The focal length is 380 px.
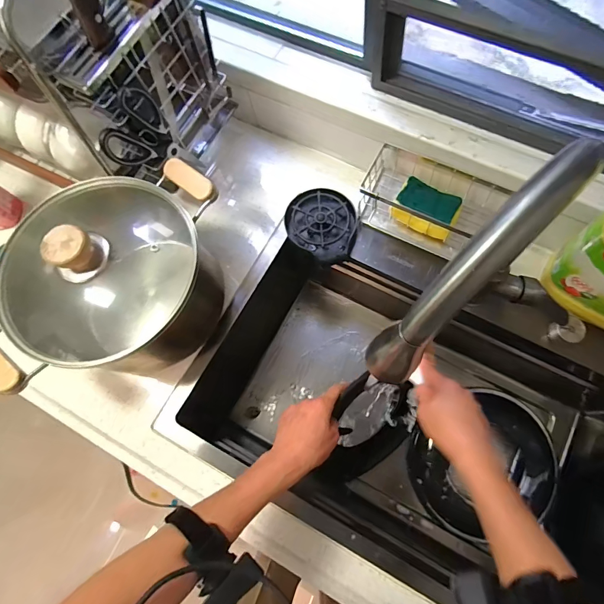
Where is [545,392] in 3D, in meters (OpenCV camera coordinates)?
(0.523, 0.194, 0.756)

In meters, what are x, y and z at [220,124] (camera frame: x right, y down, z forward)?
(-0.142, -0.318, 0.695)

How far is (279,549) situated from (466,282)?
0.46 m

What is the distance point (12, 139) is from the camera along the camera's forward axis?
68.4cm

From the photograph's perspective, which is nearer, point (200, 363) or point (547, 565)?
point (547, 565)

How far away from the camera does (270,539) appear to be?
51.7cm

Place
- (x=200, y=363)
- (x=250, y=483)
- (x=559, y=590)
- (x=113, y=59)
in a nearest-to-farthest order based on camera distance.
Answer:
1. (x=559, y=590)
2. (x=250, y=483)
3. (x=113, y=59)
4. (x=200, y=363)

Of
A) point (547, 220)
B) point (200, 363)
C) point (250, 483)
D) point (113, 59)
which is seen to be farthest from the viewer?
point (200, 363)

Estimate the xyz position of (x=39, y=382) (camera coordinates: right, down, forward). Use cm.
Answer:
(-38.8, 12.0, 60.9)

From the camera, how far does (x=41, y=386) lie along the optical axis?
0.61m

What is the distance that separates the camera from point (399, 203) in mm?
569

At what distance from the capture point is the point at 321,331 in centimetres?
81.2

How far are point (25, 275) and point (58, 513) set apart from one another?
1.20 metres

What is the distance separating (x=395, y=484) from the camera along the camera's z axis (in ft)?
2.93

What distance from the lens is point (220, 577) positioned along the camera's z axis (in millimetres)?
381

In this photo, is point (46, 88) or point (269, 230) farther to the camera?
point (269, 230)

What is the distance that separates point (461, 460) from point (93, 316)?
0.56 m

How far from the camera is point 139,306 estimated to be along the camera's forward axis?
0.65 m

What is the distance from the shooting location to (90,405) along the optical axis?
0.61 metres

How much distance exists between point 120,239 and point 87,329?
0.15 m

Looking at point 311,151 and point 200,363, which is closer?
point 200,363

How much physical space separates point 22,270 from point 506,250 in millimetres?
574

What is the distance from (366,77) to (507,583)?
663 millimetres
